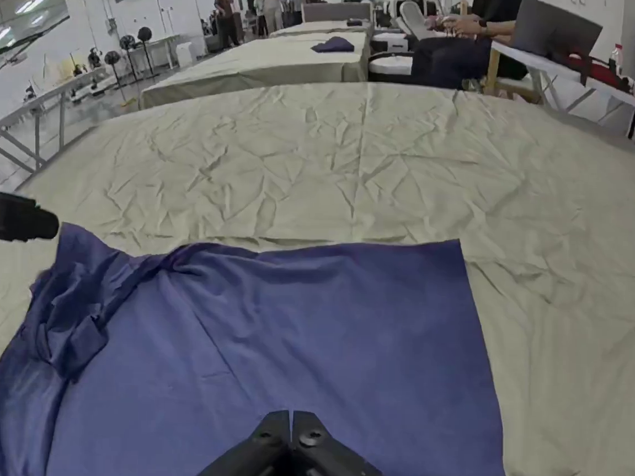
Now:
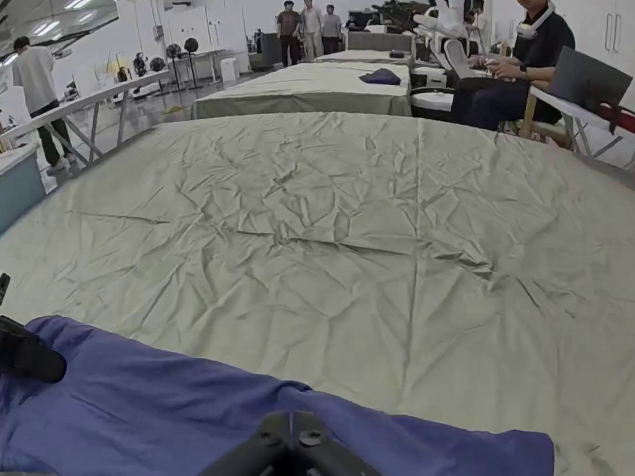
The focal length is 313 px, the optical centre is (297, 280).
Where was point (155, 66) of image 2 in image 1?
[109, 60]
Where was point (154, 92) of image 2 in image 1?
[111, 86]
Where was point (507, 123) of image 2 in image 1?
[471, 81]
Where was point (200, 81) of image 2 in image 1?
[157, 69]
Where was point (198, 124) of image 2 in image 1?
[139, 116]
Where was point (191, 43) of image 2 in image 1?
[145, 32]
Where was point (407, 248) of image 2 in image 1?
[339, 234]
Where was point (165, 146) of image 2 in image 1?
[101, 145]
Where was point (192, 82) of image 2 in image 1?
[149, 71]
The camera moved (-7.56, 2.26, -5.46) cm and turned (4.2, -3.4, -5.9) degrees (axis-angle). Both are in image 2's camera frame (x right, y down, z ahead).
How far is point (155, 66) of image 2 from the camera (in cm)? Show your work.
Same point in image 1: (109, 60)
Lens distortion: too large to triangulate
Estimated depth ≈ 533.8 cm
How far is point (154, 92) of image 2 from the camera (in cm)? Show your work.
Same point in image 1: (111, 86)
Lens distortion: too large to triangulate
Estimated depth ≈ 574.1 cm
